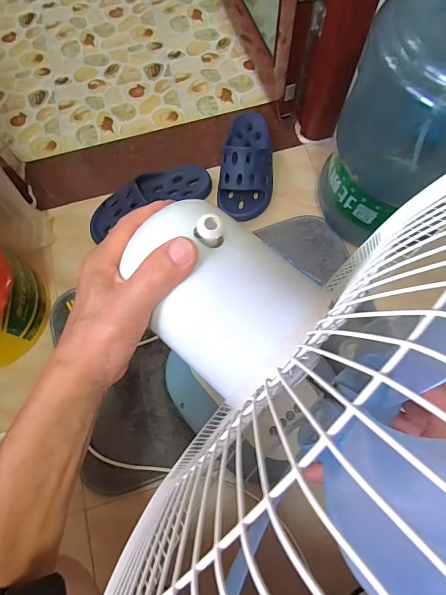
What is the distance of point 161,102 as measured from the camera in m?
0.883

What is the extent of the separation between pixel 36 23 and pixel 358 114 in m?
0.976

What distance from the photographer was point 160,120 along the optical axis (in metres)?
0.865

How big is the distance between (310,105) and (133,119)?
1.368ft

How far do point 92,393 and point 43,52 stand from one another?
3.521 feet

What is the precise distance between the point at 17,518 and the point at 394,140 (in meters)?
0.611

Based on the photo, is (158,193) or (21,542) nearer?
(21,542)

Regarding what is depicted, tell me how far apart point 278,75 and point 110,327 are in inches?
30.10

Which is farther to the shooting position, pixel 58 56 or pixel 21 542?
pixel 58 56

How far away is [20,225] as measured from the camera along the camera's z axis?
0.719m

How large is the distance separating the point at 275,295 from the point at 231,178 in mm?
542

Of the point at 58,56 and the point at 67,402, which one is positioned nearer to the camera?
the point at 67,402

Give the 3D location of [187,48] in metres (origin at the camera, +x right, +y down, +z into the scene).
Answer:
(-0.092, -0.656, 0.943)

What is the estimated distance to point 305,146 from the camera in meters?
0.821

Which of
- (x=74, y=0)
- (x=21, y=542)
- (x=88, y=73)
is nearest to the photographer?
(x=21, y=542)

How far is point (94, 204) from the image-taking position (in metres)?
0.763

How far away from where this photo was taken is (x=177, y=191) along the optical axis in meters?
0.756

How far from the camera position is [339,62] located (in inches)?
25.46

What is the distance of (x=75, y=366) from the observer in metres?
0.235

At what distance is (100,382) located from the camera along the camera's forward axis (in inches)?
9.76

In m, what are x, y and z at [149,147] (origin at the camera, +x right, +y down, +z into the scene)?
(-0.168, -0.344, 0.821)

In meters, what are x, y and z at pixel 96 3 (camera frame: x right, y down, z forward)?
(-0.353, -0.822, 1.000)

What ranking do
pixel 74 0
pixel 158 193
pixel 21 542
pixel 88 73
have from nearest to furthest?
1. pixel 21 542
2. pixel 158 193
3. pixel 88 73
4. pixel 74 0
